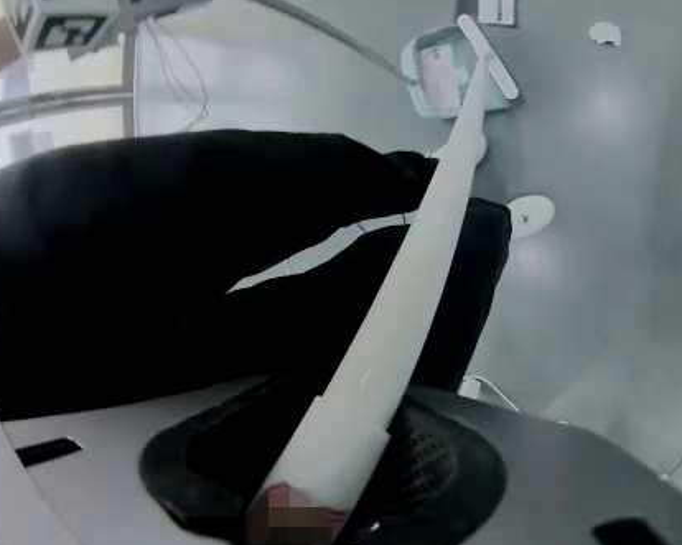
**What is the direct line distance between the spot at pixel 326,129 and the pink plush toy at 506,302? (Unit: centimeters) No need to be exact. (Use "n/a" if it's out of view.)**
n/a

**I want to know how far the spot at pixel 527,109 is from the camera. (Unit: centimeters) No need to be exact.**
50 centimetres

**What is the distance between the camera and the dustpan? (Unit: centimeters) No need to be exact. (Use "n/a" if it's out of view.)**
59 centimetres

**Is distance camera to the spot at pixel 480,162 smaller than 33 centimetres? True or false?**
False

